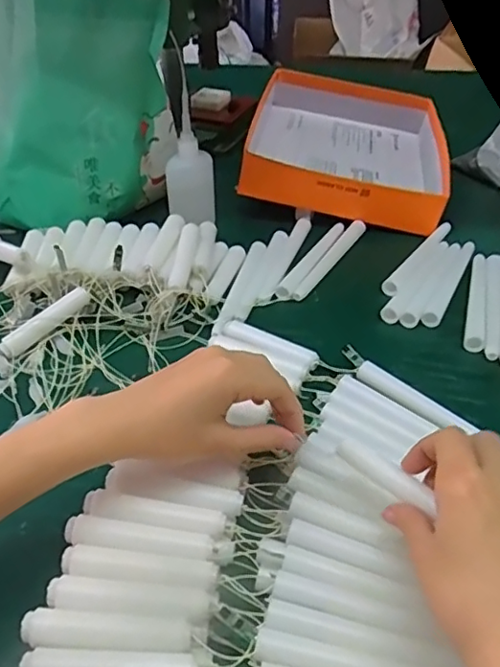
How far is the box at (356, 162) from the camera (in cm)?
75.6
